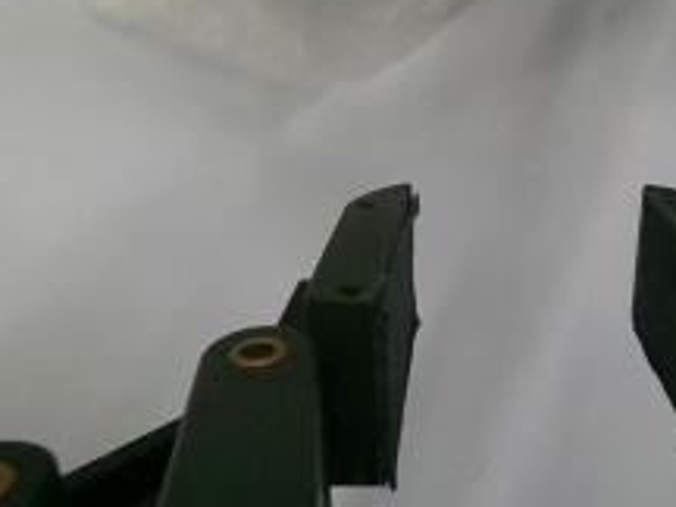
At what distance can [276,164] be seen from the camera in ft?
0.66

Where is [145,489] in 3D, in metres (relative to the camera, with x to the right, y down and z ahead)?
(-0.019, 0.024, 0.075)

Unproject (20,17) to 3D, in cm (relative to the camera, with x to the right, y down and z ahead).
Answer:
(-8.8, -6.7, 20.5)

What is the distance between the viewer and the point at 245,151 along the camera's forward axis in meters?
0.20

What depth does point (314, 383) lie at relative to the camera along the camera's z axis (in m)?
0.07

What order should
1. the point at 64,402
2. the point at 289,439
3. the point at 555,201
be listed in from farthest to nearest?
1. the point at 555,201
2. the point at 64,402
3. the point at 289,439

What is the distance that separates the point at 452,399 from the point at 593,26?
165 mm

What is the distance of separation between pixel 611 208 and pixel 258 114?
118 mm

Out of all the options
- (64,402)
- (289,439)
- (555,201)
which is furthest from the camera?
(555,201)

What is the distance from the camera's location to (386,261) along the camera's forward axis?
0.277 ft

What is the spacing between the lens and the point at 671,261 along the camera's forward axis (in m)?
0.09

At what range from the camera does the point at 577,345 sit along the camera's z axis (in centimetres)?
19.2

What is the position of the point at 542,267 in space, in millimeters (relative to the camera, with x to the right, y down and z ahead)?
(63, 4, 201)

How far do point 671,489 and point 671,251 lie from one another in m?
0.12

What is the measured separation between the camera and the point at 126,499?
0.07 meters

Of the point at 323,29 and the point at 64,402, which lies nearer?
the point at 64,402

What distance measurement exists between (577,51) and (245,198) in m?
0.14

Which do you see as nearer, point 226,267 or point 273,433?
point 273,433

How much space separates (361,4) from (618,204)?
0.364ft

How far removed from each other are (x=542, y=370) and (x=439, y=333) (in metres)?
0.03

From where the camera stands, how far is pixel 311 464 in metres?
0.06

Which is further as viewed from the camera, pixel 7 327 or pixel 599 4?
pixel 599 4

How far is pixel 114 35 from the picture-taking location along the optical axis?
0.21 metres
